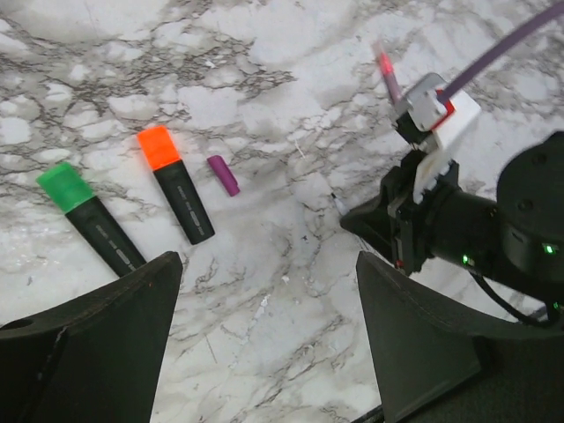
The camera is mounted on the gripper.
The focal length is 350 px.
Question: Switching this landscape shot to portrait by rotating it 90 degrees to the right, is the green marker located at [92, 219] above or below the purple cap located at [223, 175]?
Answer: above

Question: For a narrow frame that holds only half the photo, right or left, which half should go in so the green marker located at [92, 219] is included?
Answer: left

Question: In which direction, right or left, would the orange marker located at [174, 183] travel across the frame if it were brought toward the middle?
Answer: right

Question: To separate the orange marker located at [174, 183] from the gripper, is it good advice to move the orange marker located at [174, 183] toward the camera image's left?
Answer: yes

